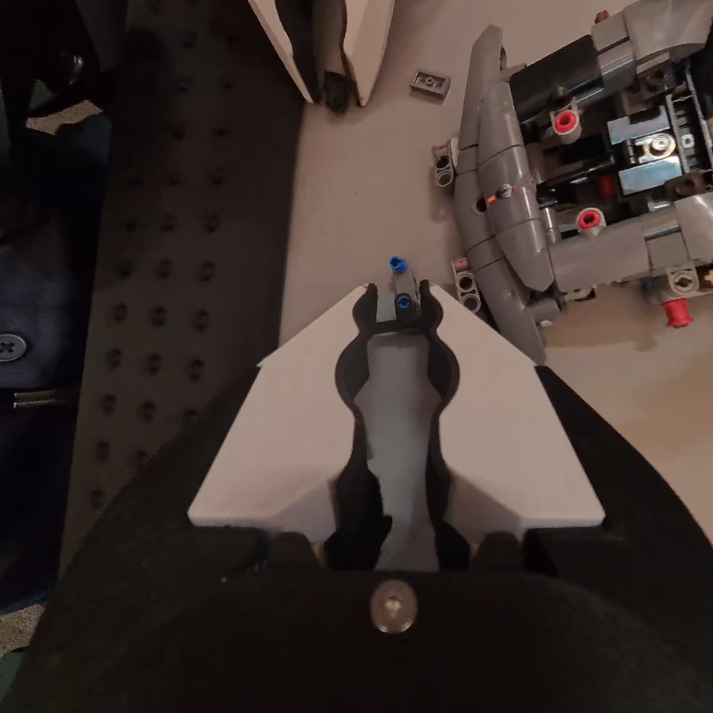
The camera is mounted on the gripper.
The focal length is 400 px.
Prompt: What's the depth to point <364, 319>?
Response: approximately 11.9 centimeters

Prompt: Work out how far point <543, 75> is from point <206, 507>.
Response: approximately 14.0 centimeters

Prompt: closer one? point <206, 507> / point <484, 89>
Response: point <206, 507>

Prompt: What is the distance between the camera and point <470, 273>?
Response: approximately 14.0 centimeters

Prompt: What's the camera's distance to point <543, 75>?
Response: approximately 10.9 centimeters

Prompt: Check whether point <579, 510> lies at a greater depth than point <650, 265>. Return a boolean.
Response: false

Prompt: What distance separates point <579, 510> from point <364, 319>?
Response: approximately 7.4 centimeters

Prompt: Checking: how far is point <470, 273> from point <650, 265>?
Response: approximately 5.6 centimeters

